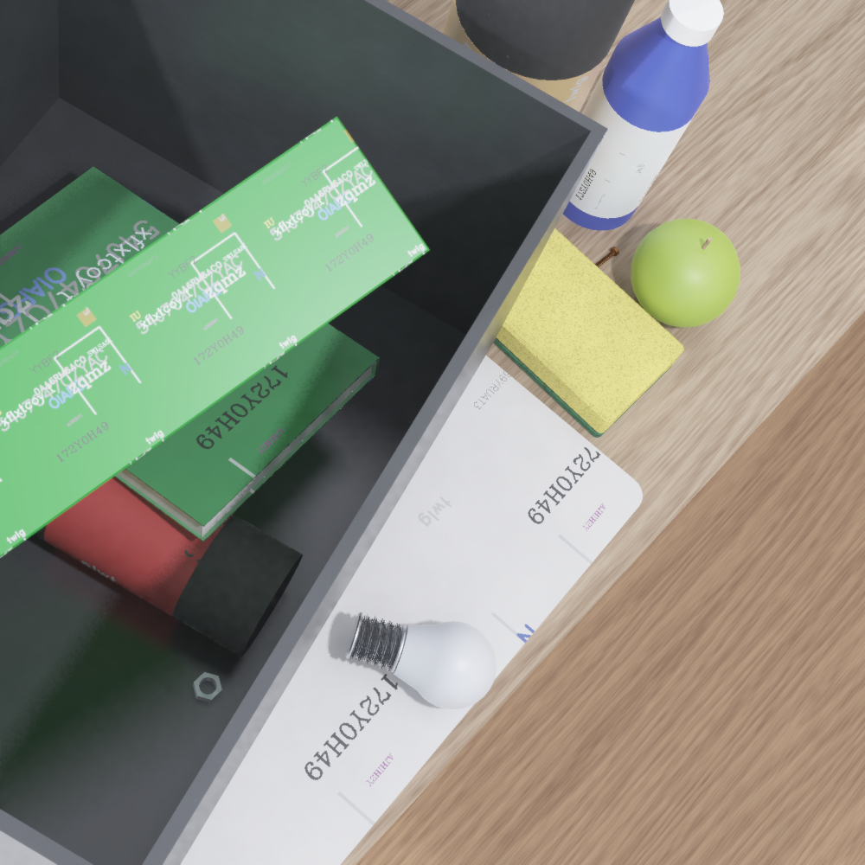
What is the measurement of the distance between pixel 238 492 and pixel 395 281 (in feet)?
0.674

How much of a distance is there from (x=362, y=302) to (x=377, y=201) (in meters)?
0.315

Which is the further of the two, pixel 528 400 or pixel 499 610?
pixel 528 400

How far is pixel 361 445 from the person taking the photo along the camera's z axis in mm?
869

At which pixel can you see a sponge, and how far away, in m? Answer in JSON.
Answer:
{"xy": [585, 338], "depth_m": 0.904}

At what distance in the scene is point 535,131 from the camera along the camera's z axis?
2.415 ft

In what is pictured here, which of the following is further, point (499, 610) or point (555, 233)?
point (555, 233)

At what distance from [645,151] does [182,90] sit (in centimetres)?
26.2

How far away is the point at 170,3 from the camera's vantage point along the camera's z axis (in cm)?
79.3

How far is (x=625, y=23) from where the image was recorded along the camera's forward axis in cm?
103.8

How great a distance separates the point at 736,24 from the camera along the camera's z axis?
1.059 meters

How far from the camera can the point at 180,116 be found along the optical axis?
0.872 metres

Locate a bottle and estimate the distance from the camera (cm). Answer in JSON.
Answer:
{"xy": [644, 110], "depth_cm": 85.6}

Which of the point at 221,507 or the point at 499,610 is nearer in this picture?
the point at 221,507

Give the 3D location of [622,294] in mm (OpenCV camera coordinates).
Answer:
(112, -82, 921)

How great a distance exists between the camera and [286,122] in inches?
32.58

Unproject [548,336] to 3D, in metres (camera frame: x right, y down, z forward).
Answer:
(0.067, -0.056, 0.899)

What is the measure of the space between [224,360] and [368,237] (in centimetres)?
7.2

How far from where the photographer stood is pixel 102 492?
76.4cm
